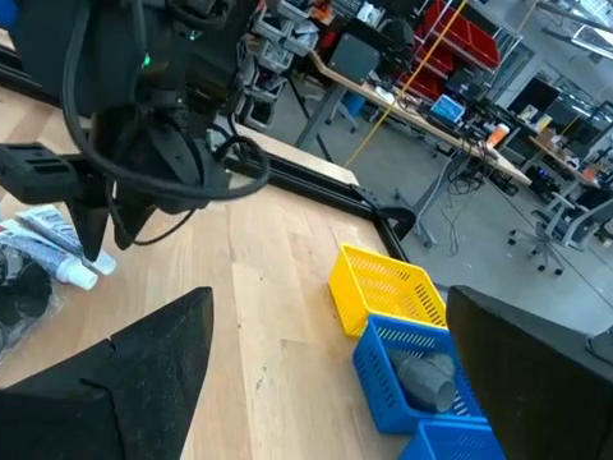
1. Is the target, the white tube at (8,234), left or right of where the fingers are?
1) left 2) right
1)
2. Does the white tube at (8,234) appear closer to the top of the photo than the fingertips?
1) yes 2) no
1)
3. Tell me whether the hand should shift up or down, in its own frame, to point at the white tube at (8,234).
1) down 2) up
1)
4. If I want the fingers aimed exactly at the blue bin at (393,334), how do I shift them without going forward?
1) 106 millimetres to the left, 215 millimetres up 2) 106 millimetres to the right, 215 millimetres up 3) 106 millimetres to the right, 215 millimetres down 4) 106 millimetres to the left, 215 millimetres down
3)
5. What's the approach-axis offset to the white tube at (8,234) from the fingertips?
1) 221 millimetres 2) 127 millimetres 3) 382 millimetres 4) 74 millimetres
1)
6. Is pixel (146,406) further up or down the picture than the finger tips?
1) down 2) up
1)
